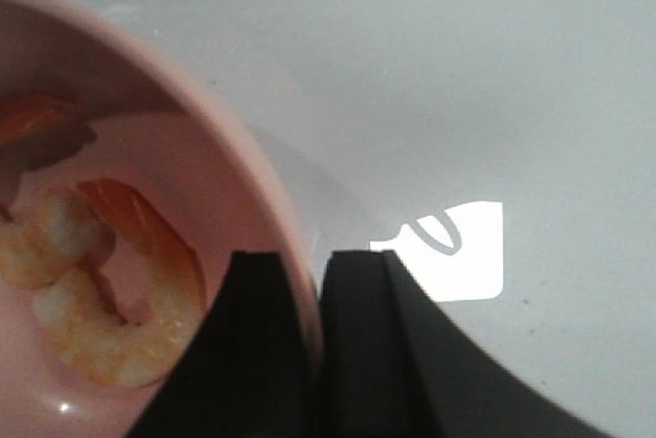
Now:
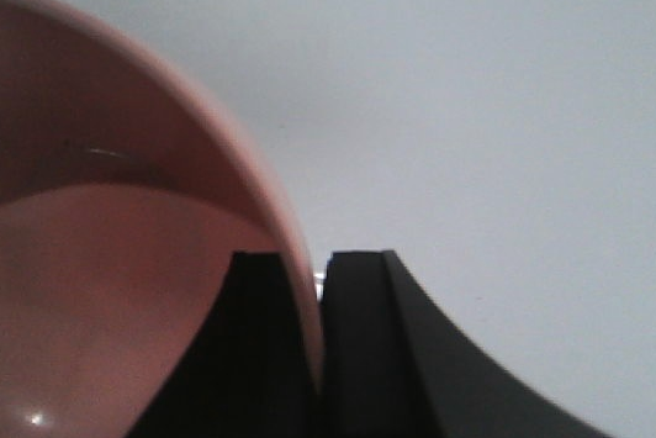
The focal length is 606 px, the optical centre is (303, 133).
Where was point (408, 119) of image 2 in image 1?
[409, 23]
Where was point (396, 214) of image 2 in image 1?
[403, 164]
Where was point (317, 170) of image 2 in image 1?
[281, 116]
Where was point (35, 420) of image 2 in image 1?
out of view
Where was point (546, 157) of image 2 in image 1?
[635, 53]
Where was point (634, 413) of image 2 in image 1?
out of view
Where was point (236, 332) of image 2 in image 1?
on the gripper
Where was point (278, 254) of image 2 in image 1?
on the gripper
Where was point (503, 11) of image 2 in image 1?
out of view
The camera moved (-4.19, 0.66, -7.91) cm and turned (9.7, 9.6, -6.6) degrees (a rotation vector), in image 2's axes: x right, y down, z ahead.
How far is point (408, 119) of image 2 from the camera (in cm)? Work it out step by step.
In image 1: (409, 23)
Lens distortion: small
With the camera's turn undone = (409, 23) rotated by (-9.7, -9.6, 6.6) degrees = (311, 134)
Shift in x = 311 - 408 = -97 px
Pixels from centre = 311 - 303 = 8 px
Depth = (focal length * move right - pixels from centre * move ahead) / shift = (606 * (-4.19) - 8 * (-7.91)) / (-97) = (-2539.14 - (-63.28)) / (-97) = -2475.86 / (-97) = 25.5 cm
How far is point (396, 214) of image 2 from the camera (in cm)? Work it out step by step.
In image 1: (403, 164)
Lens distortion: small
With the camera's turn undone = (403, 164) rotated by (-9.7, -9.6, 6.6) degrees = (291, 273)
Shift in x = 291 - 396 = -105 px
Pixels from centre = 291 - 303 = -12 px
Depth = (focal length * move right - pixels from centre * move ahead) / shift = (606 * (-4.19) - (-12) * (-7.91)) / (-105) = (-2539.14 - 94.92) / (-105) = -2634.06 / (-105) = 25.1 cm
